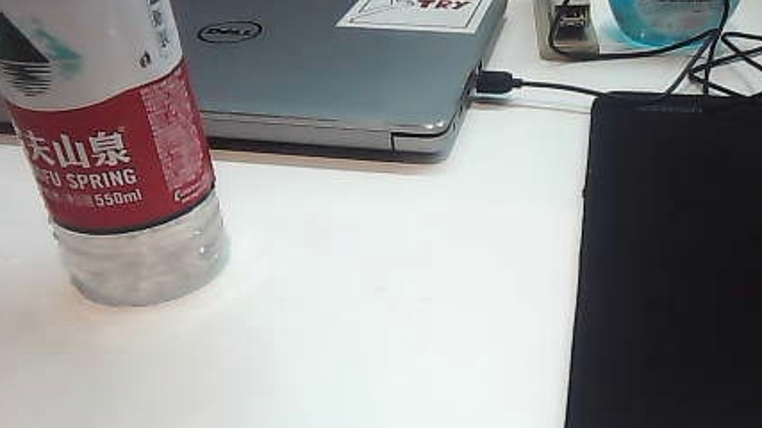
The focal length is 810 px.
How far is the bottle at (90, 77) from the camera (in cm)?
26.8
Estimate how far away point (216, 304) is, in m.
0.33
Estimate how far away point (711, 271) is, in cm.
33.1
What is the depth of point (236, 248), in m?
0.36
